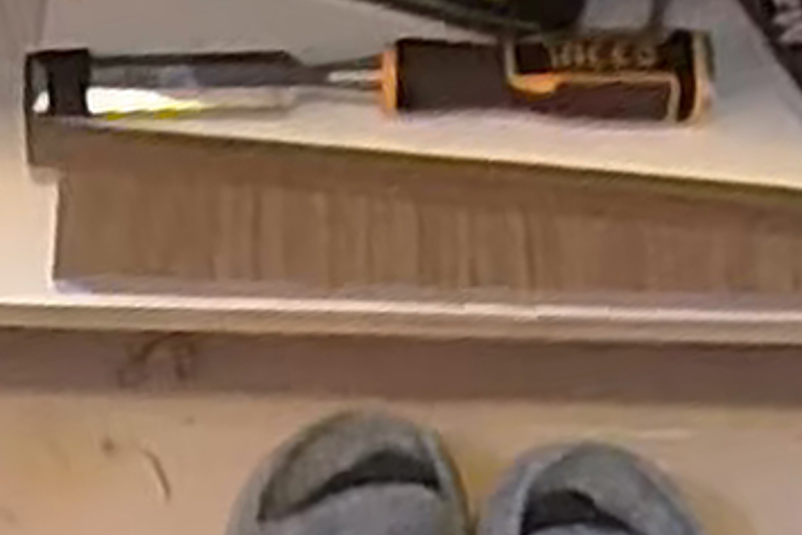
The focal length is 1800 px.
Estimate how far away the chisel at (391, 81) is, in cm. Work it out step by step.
Endpoints: (25, 77), (709, 77)
Physical size ≈ 27.6 cm
Size in the image = 709 − 25 = 684 px
Distance = focal length × physical size / size in the image = 1800 × 27.6 / 684 = 72.6 cm
